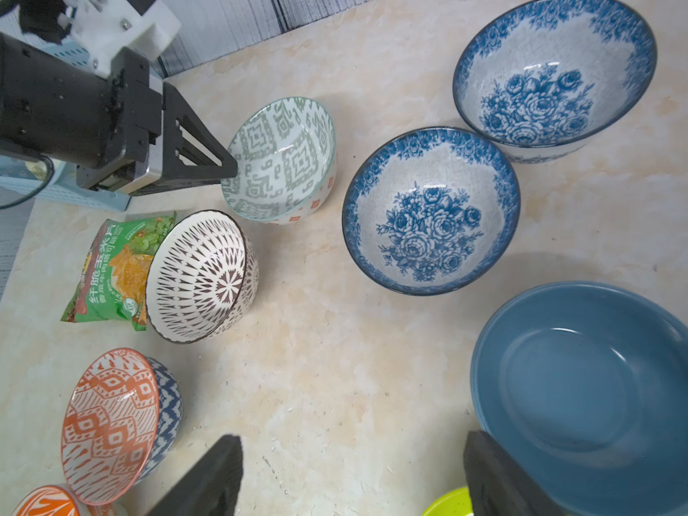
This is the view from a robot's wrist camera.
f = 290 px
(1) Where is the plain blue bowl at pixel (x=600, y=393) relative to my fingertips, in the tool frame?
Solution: right 0.157 m; down 0.058 m; forward 0.068 m
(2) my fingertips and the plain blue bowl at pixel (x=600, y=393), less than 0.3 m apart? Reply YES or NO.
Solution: YES
